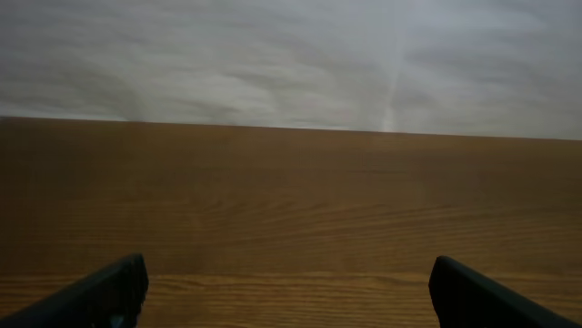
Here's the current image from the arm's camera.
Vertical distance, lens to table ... 25.2 centimetres
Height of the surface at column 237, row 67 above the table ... 12.5 centimetres
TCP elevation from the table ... 17.3 centimetres
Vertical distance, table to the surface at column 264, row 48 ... 16.2 centimetres
